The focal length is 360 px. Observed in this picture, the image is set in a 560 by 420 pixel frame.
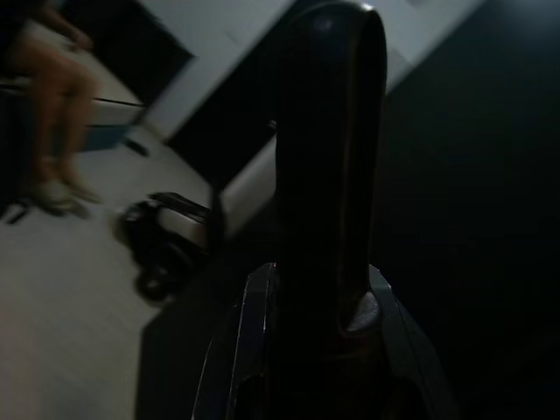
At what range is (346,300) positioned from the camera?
0.069 metres

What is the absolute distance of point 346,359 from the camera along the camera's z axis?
7.0 cm

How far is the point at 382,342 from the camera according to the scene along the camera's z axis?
6.8cm

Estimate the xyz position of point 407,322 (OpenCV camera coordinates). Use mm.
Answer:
(26, 24, 72)

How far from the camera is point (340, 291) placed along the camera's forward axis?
68 mm

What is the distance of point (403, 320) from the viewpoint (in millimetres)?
72

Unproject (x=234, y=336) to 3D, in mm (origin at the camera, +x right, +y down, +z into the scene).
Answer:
(-9, 25, 69)

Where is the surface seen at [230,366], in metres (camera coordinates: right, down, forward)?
(-0.009, 0.029, 0.065)

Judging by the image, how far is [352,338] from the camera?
0.068 metres

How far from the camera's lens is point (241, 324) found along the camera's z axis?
0.231ft

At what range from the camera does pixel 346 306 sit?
2.71 inches

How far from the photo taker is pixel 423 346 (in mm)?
69
